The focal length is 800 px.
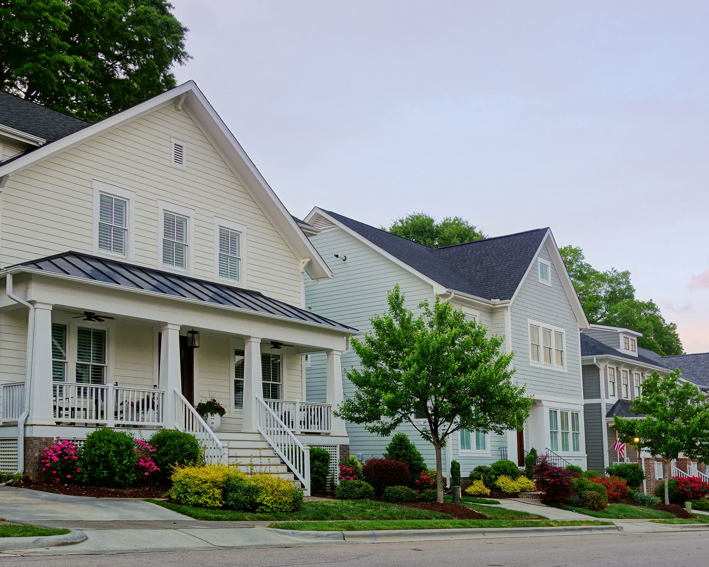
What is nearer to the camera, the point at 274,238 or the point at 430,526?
the point at 430,526

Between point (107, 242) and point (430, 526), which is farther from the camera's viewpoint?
point (107, 242)

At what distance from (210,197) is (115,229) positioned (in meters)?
3.41

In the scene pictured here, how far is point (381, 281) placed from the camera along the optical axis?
29141 mm

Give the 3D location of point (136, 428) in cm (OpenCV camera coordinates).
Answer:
(-469, 313, 1712)

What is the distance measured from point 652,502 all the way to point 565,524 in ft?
37.7

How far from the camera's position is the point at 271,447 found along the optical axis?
18.8 meters

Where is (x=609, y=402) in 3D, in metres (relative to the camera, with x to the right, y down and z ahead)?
(12.28, 5.72, 38.28)

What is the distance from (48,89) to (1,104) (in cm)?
1411

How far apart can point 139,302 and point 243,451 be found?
4.10 m

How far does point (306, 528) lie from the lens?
13125 millimetres

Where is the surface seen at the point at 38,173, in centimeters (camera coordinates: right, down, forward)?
(-707, -247, 1778)

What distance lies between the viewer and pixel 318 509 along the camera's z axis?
15.4 meters

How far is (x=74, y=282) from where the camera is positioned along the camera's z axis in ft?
51.8

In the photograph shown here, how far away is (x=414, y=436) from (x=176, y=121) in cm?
1322

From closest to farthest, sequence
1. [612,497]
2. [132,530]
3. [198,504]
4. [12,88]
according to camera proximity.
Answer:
[132,530] → [198,504] → [612,497] → [12,88]

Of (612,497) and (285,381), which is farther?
(612,497)

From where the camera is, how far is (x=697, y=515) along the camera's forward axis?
2833cm

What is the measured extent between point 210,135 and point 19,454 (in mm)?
10767

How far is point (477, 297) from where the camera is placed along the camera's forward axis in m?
28.9

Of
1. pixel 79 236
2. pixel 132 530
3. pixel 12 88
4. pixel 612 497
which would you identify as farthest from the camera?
pixel 12 88

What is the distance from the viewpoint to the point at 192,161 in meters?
21.8

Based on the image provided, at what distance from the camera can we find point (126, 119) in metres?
19.8
